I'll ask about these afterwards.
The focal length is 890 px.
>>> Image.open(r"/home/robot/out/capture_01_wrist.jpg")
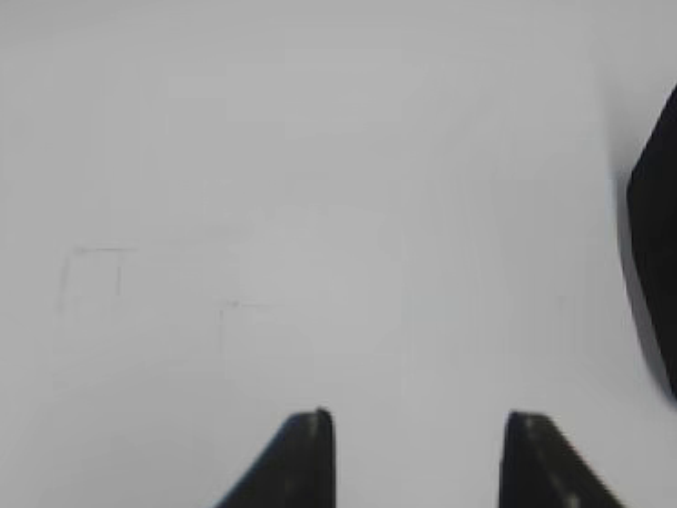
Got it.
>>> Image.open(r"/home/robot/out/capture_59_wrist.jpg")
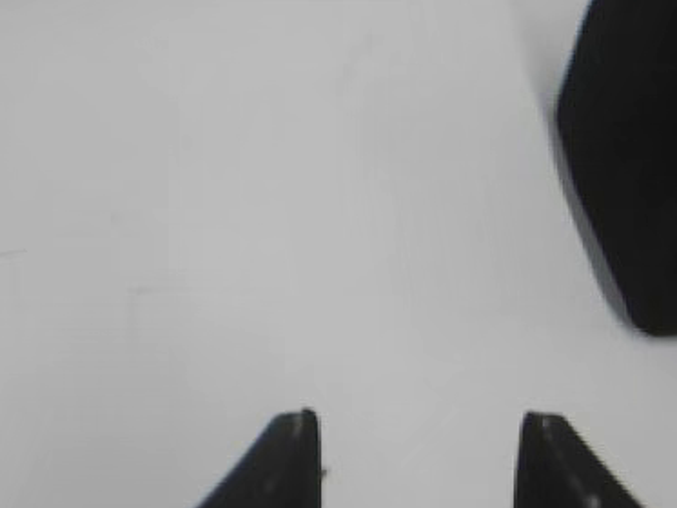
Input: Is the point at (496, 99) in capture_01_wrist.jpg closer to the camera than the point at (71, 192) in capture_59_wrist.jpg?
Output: no
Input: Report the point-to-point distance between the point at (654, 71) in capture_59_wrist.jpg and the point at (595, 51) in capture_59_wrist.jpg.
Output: 2.4 inches
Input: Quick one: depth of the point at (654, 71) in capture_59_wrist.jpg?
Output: 14.7 inches
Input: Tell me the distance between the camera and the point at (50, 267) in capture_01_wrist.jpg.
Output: 18.3 inches
